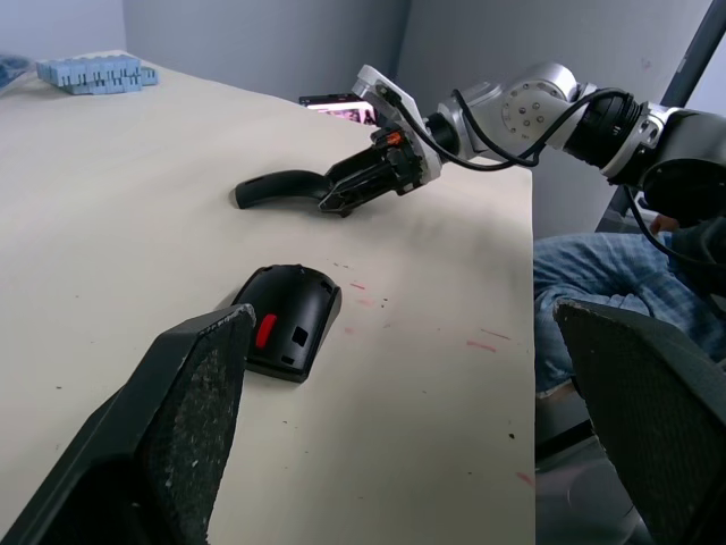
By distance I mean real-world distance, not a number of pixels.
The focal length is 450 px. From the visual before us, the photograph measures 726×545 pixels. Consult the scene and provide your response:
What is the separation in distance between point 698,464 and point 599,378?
26 millimetres

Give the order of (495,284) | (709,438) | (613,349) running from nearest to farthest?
(709,438) < (613,349) < (495,284)

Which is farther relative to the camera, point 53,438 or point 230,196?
point 230,196

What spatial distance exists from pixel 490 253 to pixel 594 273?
2.339ft

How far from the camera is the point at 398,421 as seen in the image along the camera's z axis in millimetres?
233

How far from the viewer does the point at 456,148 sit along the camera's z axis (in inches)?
16.72

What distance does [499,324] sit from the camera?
333mm

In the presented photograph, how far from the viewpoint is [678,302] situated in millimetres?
909

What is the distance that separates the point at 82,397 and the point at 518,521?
0.211m

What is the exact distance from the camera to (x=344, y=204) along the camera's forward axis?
0.429 m

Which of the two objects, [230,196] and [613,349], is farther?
[230,196]

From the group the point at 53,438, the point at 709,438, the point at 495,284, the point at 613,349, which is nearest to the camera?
the point at 709,438

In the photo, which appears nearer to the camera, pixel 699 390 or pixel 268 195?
pixel 699 390

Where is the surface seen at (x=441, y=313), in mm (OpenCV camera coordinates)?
(54, 32, 330)

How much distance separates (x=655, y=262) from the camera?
0.973 meters

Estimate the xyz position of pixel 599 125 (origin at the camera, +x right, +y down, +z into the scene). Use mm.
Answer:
(199, -125, 381)

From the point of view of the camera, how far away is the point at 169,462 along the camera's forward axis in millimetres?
61

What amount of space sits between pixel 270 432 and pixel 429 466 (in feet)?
0.257

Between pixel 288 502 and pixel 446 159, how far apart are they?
0.335m

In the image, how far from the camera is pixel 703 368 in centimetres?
6.6

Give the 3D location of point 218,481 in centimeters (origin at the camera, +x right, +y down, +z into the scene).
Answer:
(-2.7, 3.8, 7.9)

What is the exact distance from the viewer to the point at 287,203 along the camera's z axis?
43.6cm

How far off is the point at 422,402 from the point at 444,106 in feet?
0.964
